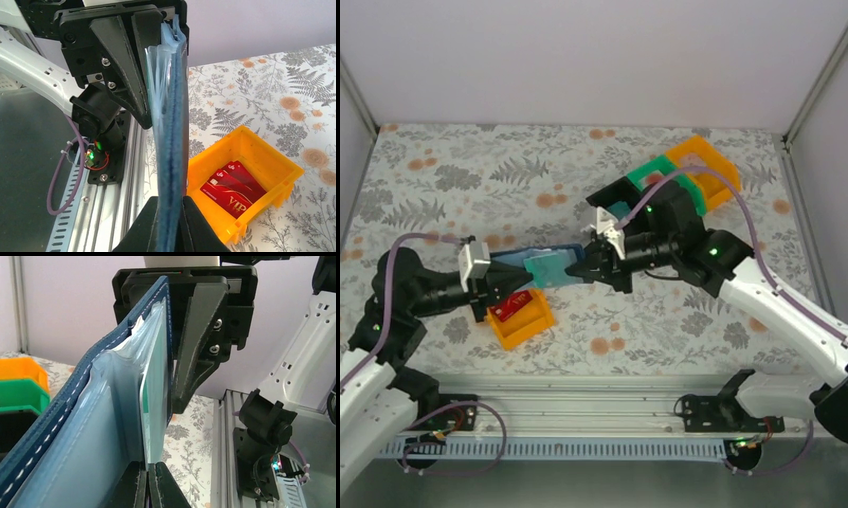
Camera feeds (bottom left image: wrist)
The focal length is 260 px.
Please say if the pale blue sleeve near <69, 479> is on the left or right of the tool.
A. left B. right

A.

